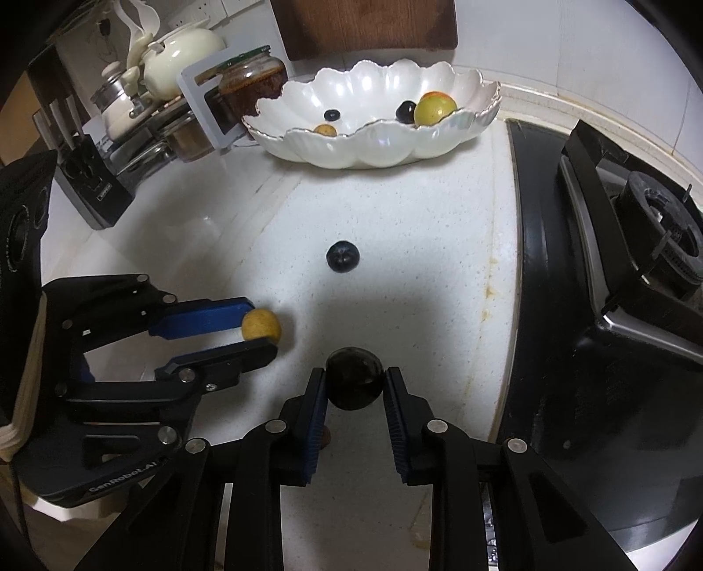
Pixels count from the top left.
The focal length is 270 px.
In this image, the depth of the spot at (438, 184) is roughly 21.2 cm.
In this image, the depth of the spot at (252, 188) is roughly 26.8 cm.
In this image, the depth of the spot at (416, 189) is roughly 21.2 cm.
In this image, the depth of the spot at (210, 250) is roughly 22.9 cm.
